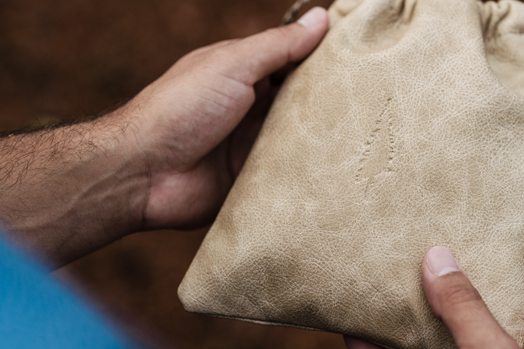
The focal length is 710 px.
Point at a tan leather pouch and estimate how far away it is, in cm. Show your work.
Pixel: (388, 174)
Opposite edges: (277, 322), (519, 4)
Apparent size = √((519 - 277)² + (322 - 4)²) = 400 px
Actual size ≈ 21.5 cm
Depth = focal length × actual size / apparent size = 710 × 21.5 / 400 = 38.2 cm
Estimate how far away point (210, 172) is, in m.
0.47
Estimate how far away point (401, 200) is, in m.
0.37
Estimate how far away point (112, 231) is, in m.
0.45
